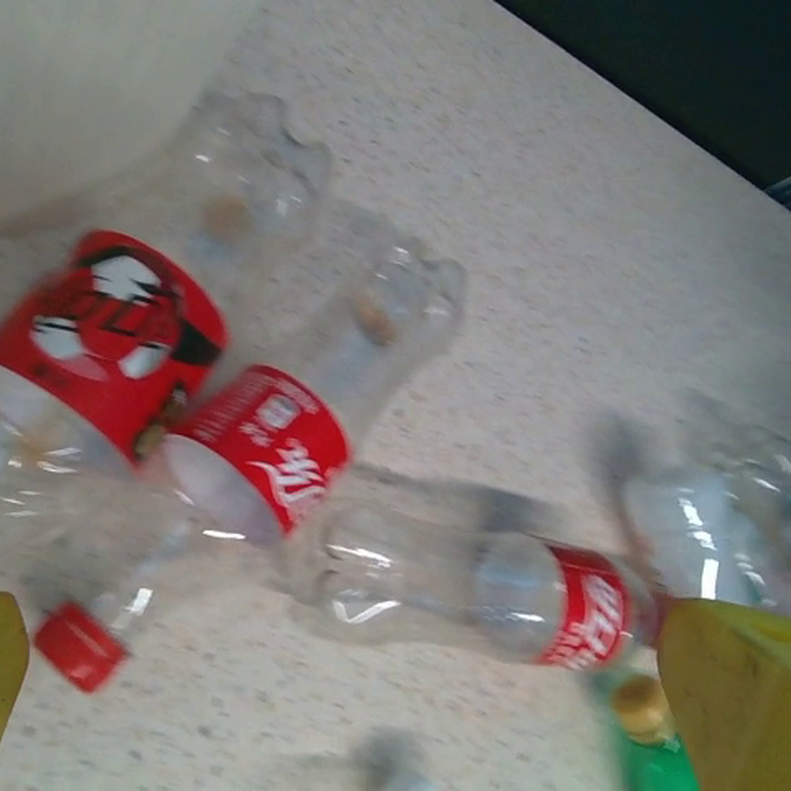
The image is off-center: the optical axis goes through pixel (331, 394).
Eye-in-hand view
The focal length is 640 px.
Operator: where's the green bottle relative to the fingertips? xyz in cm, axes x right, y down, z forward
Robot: (16.9, 15.4, 24.4)
